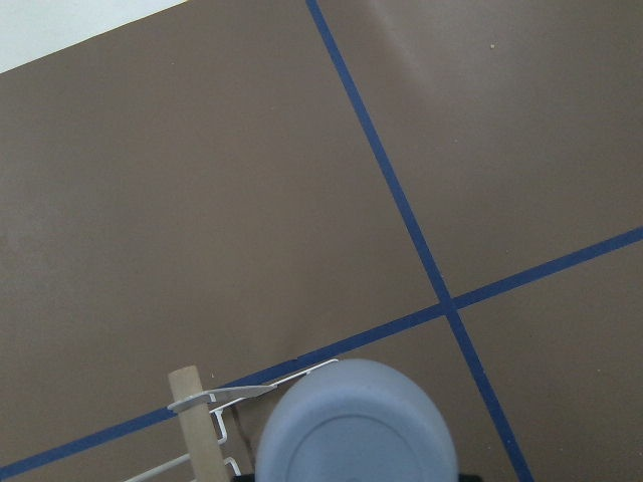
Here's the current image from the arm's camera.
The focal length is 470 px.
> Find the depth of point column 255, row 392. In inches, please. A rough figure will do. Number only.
15
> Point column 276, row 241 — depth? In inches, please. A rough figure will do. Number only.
16
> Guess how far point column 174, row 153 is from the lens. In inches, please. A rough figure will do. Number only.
18
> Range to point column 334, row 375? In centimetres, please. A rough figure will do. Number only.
15
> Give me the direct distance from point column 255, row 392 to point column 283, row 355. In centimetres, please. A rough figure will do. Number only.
4
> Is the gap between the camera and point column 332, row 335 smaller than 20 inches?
Yes.
